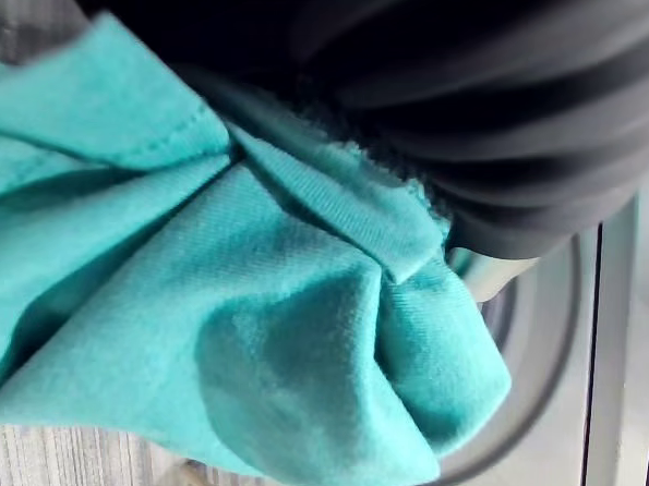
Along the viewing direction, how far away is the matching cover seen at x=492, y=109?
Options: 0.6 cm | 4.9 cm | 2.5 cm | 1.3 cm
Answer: 4.9 cm
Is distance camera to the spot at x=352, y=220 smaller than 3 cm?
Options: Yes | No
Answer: No
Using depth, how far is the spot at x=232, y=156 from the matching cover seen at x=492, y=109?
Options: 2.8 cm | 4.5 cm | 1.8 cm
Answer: 4.5 cm
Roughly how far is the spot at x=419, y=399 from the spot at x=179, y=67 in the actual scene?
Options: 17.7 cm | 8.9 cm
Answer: 8.9 cm
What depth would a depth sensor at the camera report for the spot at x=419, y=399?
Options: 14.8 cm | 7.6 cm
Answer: 7.6 cm
